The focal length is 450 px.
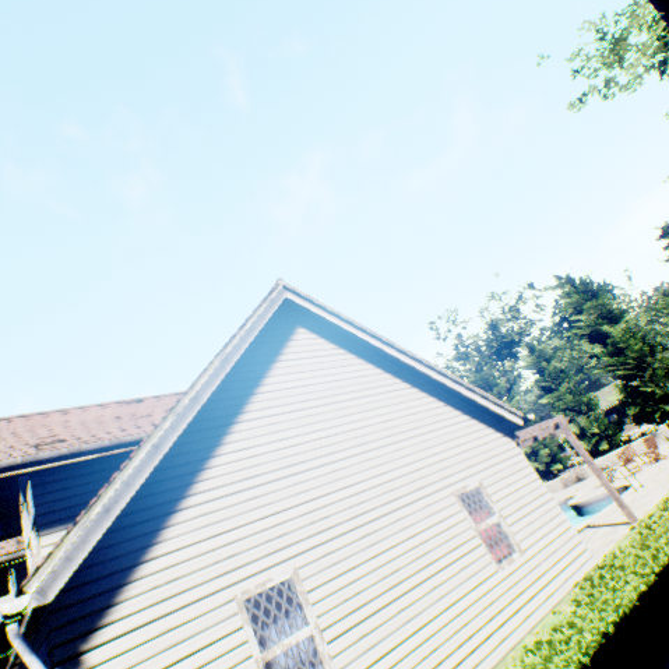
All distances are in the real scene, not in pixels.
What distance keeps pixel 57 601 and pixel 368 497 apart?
16.1 feet

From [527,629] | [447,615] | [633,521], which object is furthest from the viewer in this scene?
[633,521]

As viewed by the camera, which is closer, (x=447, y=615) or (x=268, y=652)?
(x=268, y=652)

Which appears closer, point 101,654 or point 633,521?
point 101,654

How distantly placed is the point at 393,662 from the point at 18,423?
23.8ft

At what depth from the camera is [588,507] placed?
2218cm

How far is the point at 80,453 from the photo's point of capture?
659 centimetres

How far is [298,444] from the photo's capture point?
7.90 meters

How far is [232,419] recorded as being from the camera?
7.48 m

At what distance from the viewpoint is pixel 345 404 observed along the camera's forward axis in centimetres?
916

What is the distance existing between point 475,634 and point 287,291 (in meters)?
7.12

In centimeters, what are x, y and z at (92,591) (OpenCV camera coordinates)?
(-285, 302, 501)

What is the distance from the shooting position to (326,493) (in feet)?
24.9

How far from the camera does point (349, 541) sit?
7.27m

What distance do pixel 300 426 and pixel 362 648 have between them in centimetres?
346

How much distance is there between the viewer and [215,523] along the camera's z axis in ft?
20.6

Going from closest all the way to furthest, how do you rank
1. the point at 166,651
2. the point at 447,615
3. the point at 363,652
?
the point at 166,651
the point at 363,652
the point at 447,615

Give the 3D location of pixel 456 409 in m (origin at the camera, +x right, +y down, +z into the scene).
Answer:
(2.88, 1.84, 11.05)

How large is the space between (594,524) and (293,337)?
482 inches

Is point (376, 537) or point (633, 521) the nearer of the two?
point (376, 537)

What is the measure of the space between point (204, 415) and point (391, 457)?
383 centimetres

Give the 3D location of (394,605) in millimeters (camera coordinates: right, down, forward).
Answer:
(898, 4216, 7003)

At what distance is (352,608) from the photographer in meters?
6.61
